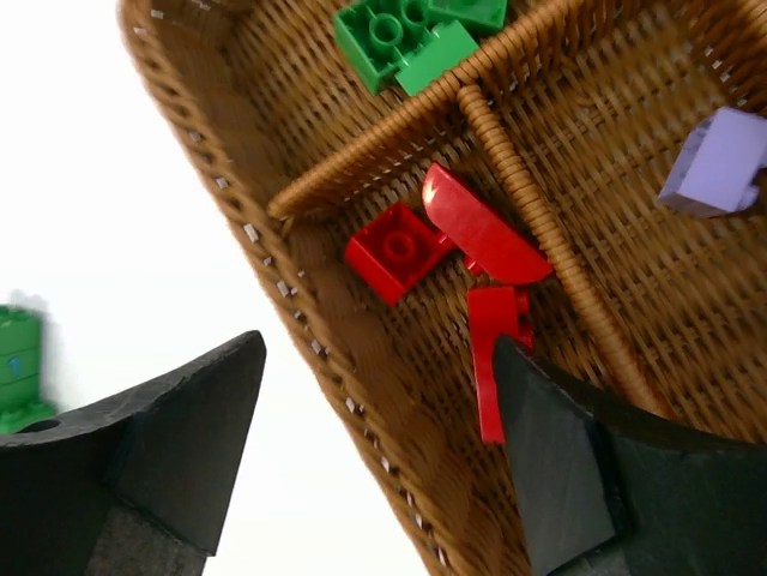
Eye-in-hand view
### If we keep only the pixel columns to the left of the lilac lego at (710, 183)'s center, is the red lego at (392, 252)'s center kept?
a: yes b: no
a: yes

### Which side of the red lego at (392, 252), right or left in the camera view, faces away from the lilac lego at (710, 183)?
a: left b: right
a: left

